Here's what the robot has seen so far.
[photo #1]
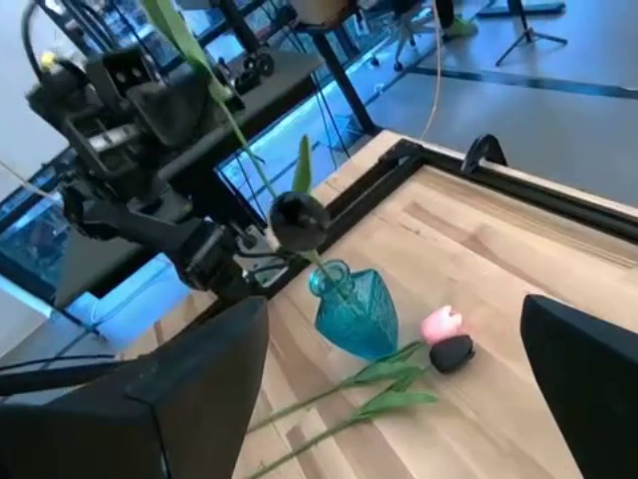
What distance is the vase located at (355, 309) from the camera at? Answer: 0.43m
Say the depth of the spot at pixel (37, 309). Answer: 3.23m
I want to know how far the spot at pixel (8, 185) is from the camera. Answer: 2.57m
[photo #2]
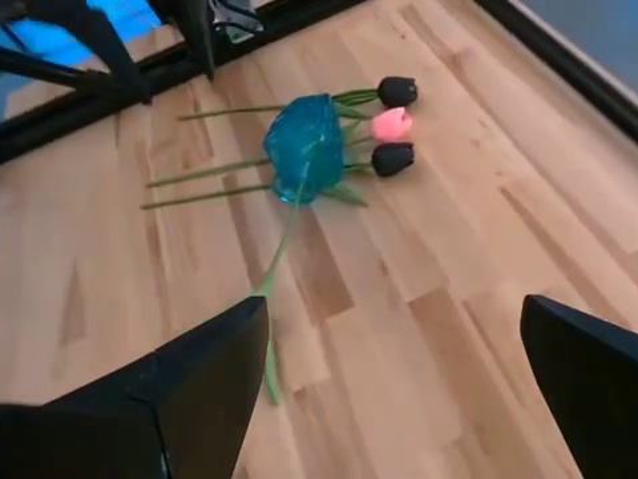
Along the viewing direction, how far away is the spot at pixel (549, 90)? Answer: 0.47m
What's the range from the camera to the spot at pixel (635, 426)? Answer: 0.06m
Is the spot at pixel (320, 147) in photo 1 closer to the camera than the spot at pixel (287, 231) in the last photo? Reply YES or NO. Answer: NO
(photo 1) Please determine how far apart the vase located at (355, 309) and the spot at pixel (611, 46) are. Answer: 2.51m
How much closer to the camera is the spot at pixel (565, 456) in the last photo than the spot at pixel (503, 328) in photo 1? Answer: 0.14m
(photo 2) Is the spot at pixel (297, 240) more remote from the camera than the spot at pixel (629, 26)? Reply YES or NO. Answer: NO
